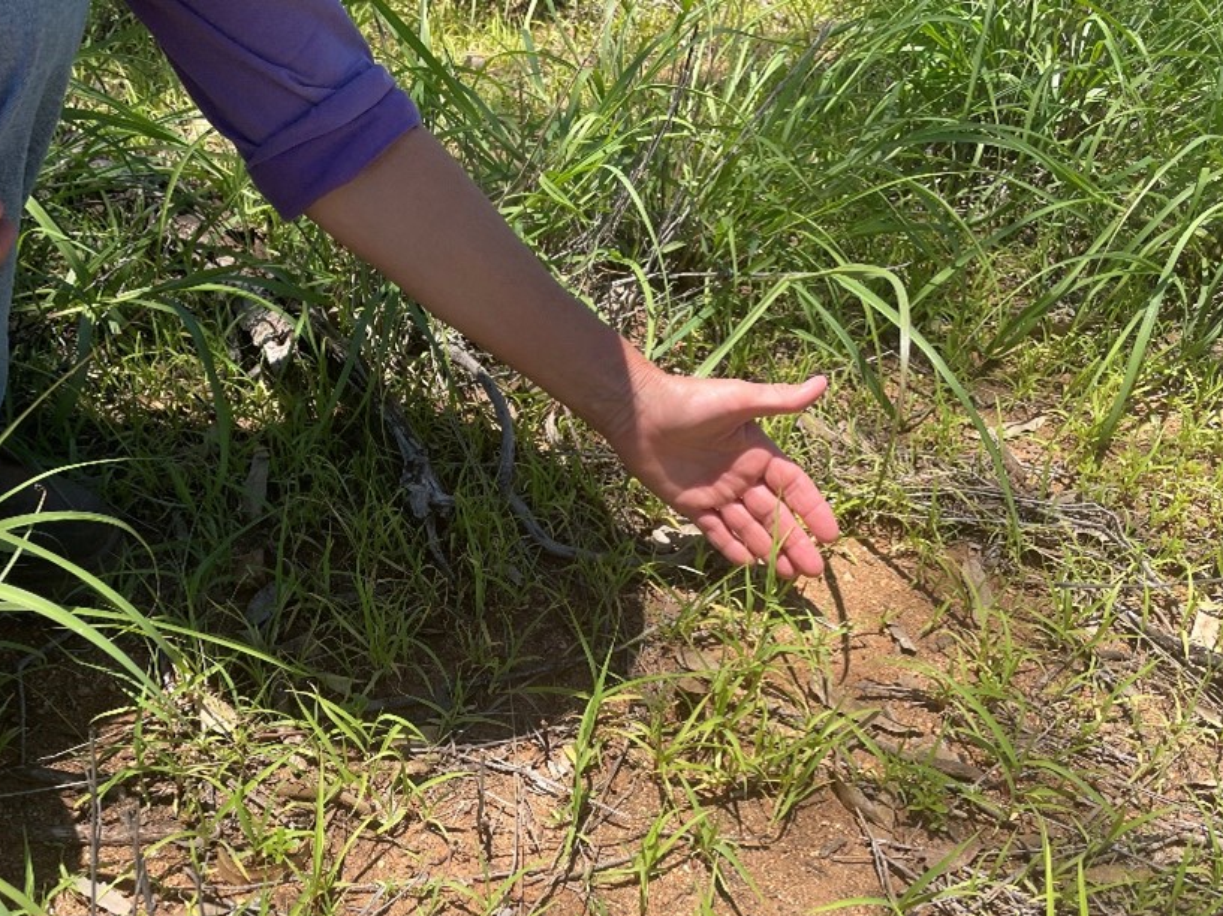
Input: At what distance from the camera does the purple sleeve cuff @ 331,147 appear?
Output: 1.49 m.
